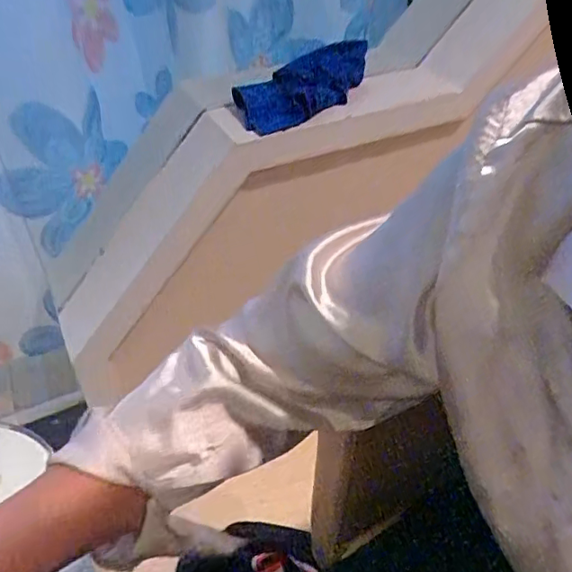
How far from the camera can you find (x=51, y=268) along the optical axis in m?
1.019

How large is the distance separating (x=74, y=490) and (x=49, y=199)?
28.53 inches

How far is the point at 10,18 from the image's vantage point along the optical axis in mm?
556

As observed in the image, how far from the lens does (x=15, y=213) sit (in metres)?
0.897

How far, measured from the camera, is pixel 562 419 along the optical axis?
0.810 feet

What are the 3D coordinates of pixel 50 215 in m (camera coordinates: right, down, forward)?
(-0.410, -0.123, 0.940)

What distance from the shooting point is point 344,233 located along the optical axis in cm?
34.8

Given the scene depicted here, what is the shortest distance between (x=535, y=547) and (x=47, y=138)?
0.799 m

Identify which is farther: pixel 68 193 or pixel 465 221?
pixel 68 193

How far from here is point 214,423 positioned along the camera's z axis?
1.108ft

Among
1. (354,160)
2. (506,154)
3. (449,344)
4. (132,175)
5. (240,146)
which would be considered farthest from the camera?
(132,175)

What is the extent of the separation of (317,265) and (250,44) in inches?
54.56

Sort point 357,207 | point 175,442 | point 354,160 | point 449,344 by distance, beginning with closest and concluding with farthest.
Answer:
point 449,344 → point 175,442 → point 354,160 → point 357,207

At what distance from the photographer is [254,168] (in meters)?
0.737

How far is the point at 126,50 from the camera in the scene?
847 millimetres

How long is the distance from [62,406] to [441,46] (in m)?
1.020

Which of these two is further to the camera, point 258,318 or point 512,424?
point 258,318

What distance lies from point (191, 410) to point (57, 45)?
1.786 feet

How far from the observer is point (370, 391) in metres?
0.330

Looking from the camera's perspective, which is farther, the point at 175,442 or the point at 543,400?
the point at 175,442

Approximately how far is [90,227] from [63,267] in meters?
0.096

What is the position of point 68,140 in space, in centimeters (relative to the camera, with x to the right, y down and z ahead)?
(-34.5, -23.0, 85.7)

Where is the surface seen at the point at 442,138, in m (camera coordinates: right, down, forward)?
(0.251, -0.235, 0.864)
